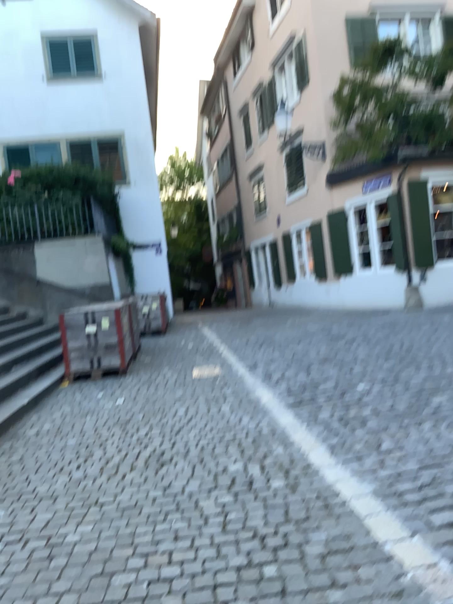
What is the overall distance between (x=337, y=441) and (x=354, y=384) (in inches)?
56.1

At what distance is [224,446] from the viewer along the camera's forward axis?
3777 millimetres

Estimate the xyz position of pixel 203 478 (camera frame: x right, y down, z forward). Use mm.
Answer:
(-142, 1156, 3207)

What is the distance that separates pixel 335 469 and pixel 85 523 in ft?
4.87

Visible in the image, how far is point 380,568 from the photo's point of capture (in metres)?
2.11

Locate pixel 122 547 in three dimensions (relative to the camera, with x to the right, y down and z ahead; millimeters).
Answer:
(-499, 1223, 2471)

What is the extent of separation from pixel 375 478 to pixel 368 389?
183 cm

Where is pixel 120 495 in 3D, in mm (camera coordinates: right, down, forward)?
(-634, 1207, 3070)

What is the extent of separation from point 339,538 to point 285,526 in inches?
11.1

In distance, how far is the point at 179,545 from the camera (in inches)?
96.3

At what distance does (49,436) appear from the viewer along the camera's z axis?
4.41 meters

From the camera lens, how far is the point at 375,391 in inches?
180

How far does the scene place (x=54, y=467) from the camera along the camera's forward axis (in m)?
3.65

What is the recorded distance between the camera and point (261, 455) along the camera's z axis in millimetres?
3510

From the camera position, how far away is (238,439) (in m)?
3.90

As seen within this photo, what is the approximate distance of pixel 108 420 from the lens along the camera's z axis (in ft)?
15.4
